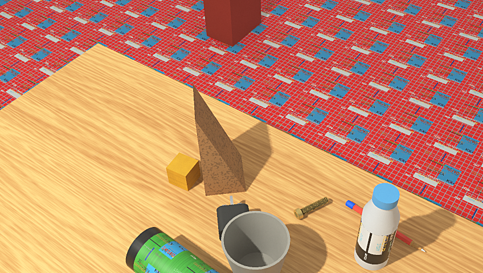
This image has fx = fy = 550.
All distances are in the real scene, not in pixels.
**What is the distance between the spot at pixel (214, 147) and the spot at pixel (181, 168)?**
9 cm

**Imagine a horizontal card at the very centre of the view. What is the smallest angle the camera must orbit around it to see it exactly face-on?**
44 degrees

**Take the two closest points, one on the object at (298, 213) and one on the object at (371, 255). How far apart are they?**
7 cm

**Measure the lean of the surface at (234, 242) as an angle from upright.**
10 degrees

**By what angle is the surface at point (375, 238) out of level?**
90 degrees

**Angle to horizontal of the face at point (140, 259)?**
45 degrees

